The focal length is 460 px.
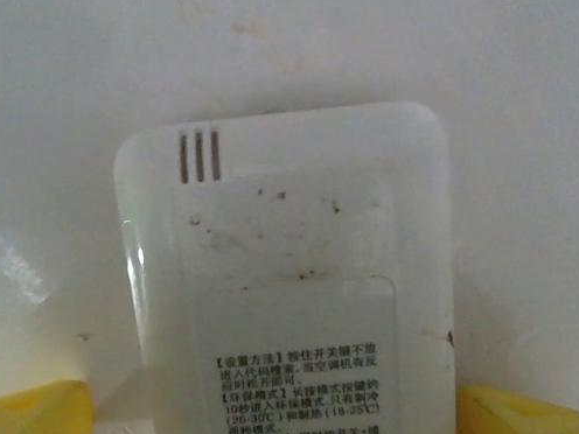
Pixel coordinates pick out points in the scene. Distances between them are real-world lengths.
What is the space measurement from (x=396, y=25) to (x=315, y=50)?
0.01m

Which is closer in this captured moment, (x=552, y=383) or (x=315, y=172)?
(x=315, y=172)

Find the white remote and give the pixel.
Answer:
(291, 310)

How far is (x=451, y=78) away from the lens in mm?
85

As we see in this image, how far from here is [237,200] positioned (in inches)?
2.77

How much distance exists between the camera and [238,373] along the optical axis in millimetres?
73

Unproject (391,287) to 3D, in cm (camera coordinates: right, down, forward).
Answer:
(1.6, 1.1, 7.2)

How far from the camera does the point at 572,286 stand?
0.09 m

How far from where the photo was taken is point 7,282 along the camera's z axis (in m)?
0.09

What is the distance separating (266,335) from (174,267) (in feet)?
0.06

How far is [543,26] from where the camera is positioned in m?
0.08

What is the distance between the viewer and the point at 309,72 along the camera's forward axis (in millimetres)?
83

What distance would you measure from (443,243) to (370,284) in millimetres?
13

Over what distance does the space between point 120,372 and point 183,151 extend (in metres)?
0.05

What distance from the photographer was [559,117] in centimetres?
8.7

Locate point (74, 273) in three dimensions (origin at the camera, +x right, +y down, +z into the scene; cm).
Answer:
(-4.2, 1.1, 8.7)

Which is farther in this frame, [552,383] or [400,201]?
[552,383]

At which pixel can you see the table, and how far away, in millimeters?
(384, 30), 83 millimeters
